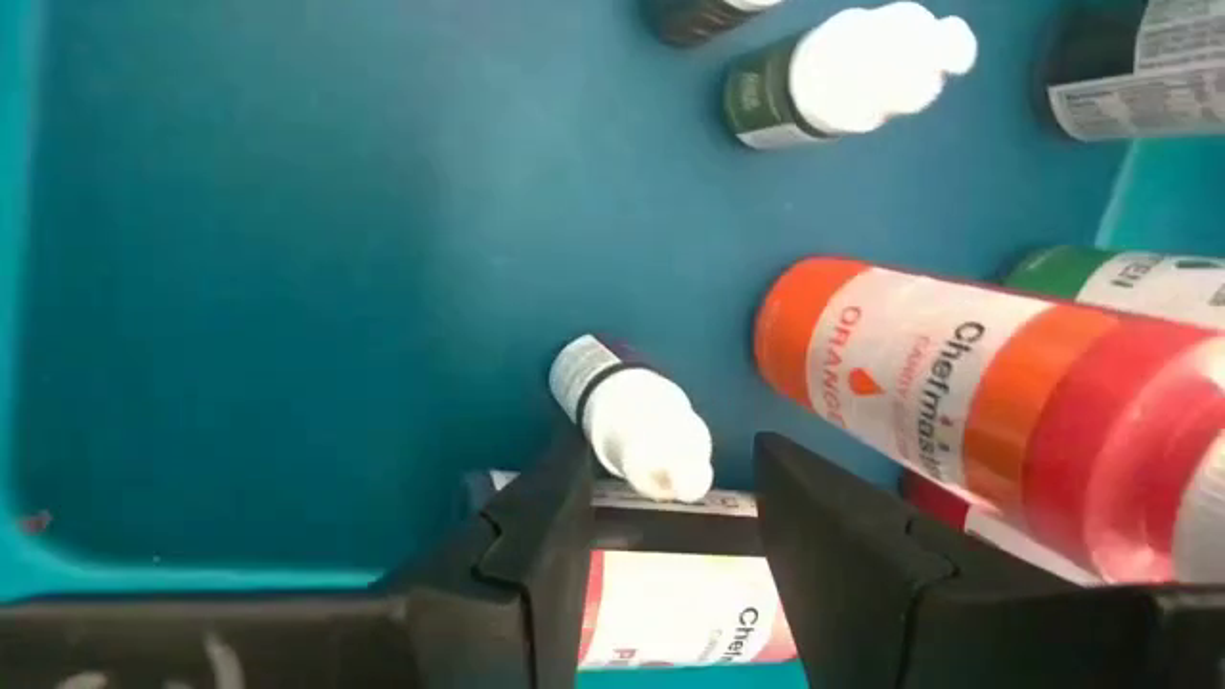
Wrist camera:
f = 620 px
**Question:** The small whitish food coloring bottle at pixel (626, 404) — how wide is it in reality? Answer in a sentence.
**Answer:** I'd put it at 1.7 cm.

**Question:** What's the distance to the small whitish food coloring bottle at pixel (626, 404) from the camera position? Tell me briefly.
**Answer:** About 9.6 cm from the camera.

